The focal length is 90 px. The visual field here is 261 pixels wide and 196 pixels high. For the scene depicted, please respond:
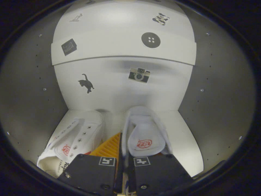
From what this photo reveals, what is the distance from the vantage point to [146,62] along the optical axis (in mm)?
161

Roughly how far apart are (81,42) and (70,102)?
0.174 metres

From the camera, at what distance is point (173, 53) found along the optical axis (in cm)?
15.0

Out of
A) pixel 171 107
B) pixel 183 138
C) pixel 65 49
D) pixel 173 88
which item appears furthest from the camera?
pixel 171 107

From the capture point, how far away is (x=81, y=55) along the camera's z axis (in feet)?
0.449

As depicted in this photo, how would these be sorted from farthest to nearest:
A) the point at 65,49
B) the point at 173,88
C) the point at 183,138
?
the point at 173,88 > the point at 183,138 > the point at 65,49

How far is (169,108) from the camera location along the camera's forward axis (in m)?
0.241

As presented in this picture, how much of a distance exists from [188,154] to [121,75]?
241 millimetres

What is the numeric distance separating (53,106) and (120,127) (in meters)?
0.172

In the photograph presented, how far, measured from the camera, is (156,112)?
0.238 m

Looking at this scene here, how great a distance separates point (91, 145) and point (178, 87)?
0.228 meters

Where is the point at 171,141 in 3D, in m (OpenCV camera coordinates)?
(0.090, 0.106, 0.157)

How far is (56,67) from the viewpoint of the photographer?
139mm

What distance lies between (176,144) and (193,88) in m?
0.153

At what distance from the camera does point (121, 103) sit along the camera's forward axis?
21.6cm

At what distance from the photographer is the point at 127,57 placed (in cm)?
15.2

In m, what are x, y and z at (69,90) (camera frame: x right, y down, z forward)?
(-0.147, -0.023, 0.180)

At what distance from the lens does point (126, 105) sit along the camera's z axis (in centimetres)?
22.0

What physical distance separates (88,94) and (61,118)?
112 millimetres

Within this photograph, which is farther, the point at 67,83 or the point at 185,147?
the point at 67,83

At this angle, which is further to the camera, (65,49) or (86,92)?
(86,92)

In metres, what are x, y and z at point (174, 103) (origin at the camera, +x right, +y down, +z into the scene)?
(0.124, 0.015, 0.229)

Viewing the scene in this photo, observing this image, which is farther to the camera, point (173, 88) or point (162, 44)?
point (173, 88)
